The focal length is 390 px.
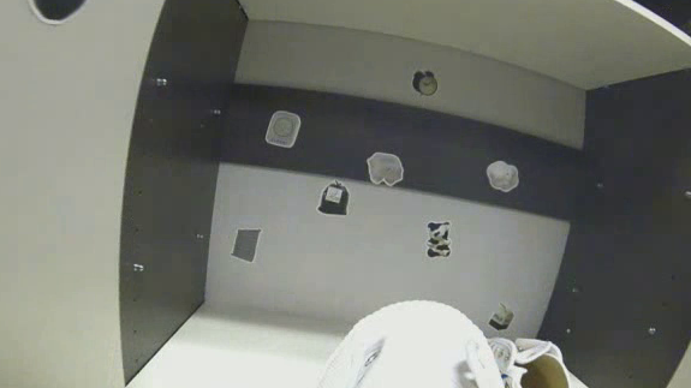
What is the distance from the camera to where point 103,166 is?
0.560 feet

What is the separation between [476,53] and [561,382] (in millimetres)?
446

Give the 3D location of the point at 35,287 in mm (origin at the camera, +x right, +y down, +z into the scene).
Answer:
(-130, 39, 118)

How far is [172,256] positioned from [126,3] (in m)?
0.275

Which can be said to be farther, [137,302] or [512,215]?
[512,215]

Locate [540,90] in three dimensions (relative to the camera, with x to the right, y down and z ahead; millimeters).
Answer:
(273, -173, 475)

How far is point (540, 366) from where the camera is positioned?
0.850ft

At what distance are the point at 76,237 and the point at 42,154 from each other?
5.4 cm

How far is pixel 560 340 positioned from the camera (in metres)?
0.436

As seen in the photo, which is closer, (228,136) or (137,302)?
(137,302)

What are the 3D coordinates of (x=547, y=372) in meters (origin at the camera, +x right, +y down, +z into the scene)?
(0.171, 0.156, 0.251)

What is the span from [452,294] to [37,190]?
0.495 m

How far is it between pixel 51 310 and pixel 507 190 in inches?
20.01

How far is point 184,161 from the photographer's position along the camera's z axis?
1.136ft

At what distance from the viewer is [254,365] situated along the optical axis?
331 millimetres

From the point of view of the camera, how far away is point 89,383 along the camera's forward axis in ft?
0.508

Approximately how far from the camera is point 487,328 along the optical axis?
50.5 centimetres

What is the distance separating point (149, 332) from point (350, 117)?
1.175ft

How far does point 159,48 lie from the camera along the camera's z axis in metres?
0.242

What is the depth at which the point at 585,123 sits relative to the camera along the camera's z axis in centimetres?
47.6
